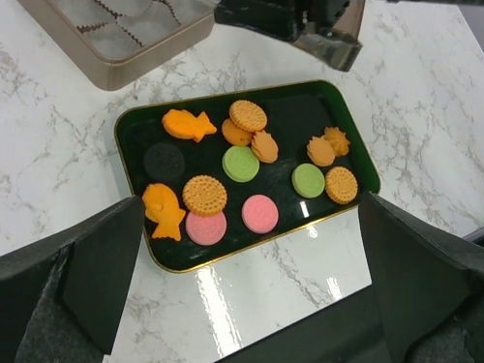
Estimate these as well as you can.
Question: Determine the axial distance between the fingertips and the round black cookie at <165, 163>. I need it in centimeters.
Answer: 17.4 centimeters

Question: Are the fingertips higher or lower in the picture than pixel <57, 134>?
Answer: lower

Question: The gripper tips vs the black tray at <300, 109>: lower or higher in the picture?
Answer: lower

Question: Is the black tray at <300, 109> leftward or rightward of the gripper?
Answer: right

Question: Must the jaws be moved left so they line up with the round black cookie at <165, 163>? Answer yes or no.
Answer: yes

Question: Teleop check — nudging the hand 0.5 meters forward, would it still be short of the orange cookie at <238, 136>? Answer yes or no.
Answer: no

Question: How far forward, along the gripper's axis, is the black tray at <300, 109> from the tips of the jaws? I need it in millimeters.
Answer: 303 millimeters

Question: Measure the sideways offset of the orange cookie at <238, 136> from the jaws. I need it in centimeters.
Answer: 1.6 centimeters to the left

